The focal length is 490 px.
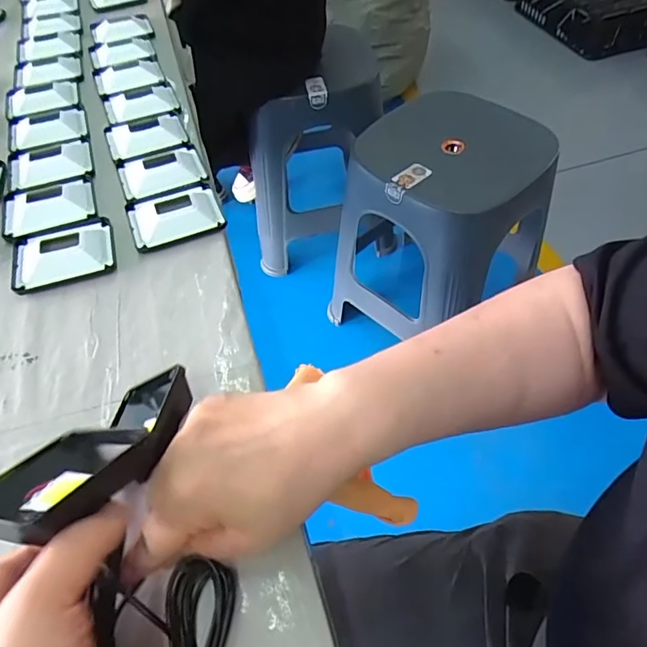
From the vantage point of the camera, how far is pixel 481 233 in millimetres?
912

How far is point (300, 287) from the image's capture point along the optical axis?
138.8 centimetres

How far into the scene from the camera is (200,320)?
0.37 metres

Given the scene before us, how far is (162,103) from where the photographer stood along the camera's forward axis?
1.783 ft

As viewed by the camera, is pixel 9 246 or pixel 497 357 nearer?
pixel 497 357

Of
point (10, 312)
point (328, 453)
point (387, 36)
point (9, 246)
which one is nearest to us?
point (328, 453)

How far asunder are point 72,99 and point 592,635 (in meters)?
0.66

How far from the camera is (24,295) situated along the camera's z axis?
0.39 metres

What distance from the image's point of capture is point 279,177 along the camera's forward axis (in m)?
1.22

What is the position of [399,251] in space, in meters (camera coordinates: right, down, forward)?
(0.225, -0.215, 1.453)

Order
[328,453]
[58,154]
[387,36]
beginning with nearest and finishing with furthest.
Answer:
[328,453] → [58,154] → [387,36]

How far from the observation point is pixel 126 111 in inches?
21.15

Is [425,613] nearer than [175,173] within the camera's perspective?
Yes

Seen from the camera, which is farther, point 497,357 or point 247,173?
point 247,173

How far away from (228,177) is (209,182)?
1.19m

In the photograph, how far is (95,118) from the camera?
0.54m

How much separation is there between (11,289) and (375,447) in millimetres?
325

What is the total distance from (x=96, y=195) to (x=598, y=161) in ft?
7.04

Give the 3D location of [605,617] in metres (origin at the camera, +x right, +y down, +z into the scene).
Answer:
(0.115, 0.120, 0.200)

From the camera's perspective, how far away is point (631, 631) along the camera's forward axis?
184 millimetres

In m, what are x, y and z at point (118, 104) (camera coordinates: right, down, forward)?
(-0.229, -0.244, 0.546)

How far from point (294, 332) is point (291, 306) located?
77 millimetres

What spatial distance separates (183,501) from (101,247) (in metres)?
0.27
